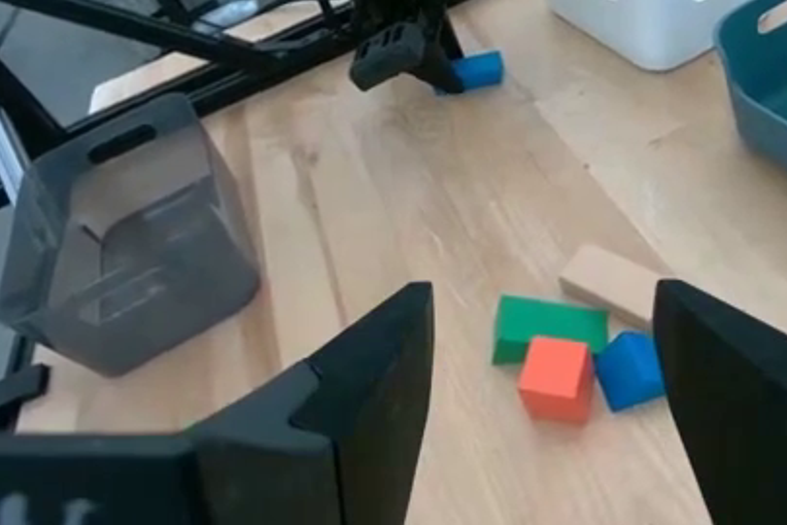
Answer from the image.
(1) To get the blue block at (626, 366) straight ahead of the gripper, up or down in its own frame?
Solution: The gripper should go down.
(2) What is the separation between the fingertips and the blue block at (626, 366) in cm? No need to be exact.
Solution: It measures 22 centimetres.
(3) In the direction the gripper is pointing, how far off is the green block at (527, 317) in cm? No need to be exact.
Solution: About 20 centimetres along the axis.
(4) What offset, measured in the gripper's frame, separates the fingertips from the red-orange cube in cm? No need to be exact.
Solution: 3 centimetres right, 13 centimetres down and 16 centimetres forward.
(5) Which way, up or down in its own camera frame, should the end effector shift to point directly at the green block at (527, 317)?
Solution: Looks like down.
